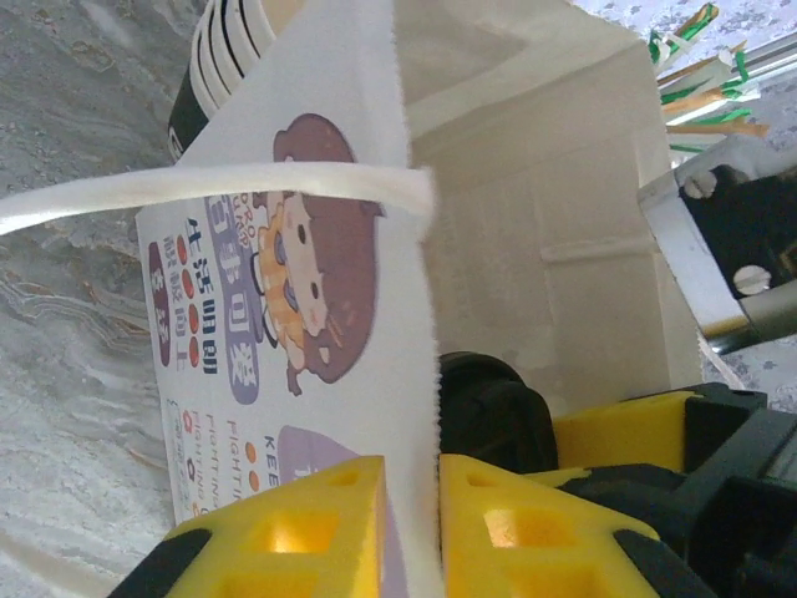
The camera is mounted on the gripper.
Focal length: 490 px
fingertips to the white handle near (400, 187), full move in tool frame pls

0.2 cm left, 5.3 cm up, 1.6 cm forward

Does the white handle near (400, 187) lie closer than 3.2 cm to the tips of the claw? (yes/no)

no

